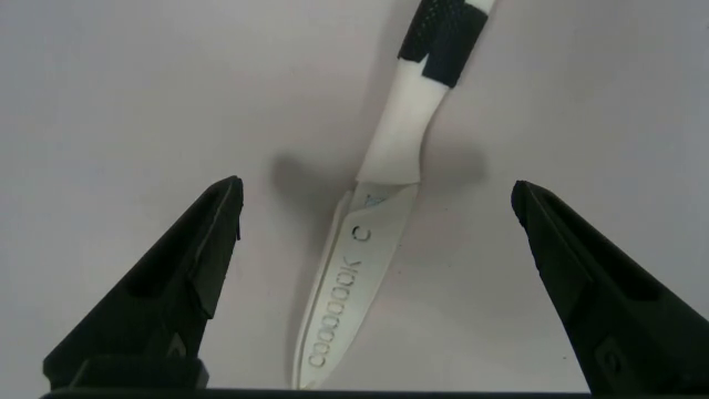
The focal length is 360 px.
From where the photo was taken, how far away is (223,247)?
0.106 meters

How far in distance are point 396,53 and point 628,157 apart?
0.104 metres

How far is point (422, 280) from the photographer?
160 millimetres

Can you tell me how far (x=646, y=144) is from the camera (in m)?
0.145

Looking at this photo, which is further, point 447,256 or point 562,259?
point 447,256

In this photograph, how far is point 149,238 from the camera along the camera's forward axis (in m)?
0.160

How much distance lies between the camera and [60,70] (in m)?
0.147

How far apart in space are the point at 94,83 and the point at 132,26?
29 mm

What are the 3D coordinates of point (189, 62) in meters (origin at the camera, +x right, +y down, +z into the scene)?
(-0.065, -0.055, 0.145)

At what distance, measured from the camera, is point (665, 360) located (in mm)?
63

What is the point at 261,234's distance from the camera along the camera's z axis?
15.8cm

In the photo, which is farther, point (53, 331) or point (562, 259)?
point (53, 331)

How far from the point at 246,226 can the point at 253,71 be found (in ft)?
0.212

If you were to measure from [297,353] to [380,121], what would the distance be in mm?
110

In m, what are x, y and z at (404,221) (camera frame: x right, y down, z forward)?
(0.021, 0.009, 0.144)

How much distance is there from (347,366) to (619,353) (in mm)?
120

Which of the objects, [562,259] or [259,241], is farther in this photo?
[259,241]

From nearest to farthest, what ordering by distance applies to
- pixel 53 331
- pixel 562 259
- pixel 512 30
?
1. pixel 562 259
2. pixel 512 30
3. pixel 53 331

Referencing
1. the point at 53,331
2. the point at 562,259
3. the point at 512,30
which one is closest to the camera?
the point at 562,259

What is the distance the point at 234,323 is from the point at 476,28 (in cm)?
15.8

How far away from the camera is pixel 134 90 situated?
0.148 metres

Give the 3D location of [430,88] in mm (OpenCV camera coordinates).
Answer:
(29, -41, 132)

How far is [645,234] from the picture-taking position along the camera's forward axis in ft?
0.501
